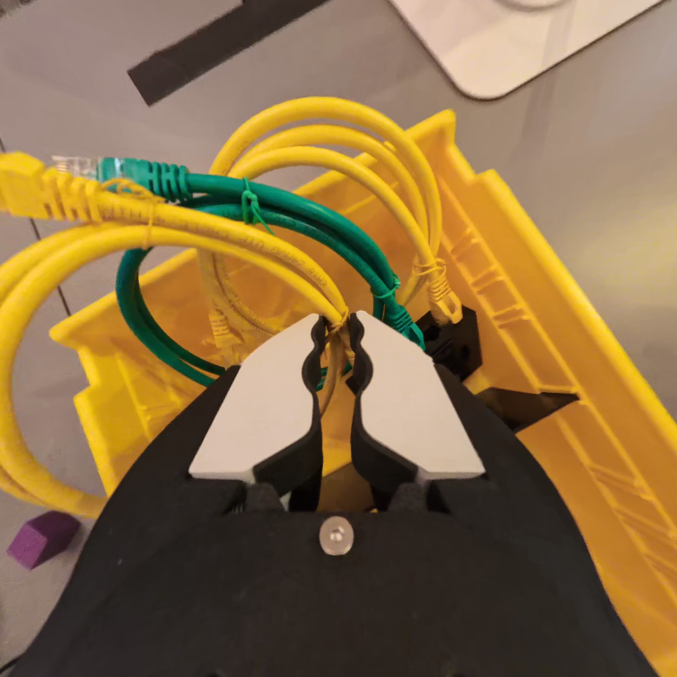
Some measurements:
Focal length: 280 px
> depth check: the purple block at column 40, row 538 vs the black strip at column 205, row 55, which is farther
Use a full sentence.
Of the purple block at column 40, row 538 and the black strip at column 205, row 55, the more distant from the viewpoint is the black strip.
> what's the gap in depth from the black switch at column 454, row 344 to the spot at column 487, row 91
Measure in mm. Use a full sentence.
Compared with the black switch at column 454, row 344, the spot at column 487, row 91 is farther from the lens by 63 millimeters.
> Please identify which of the spot at column 621, row 164 and the yellow bin at column 513, row 293 is nearest the camera. Use a full sentence.
Between the spot at column 621, row 164 and the yellow bin at column 513, row 293, the one more in the foreground is the yellow bin at column 513, row 293.
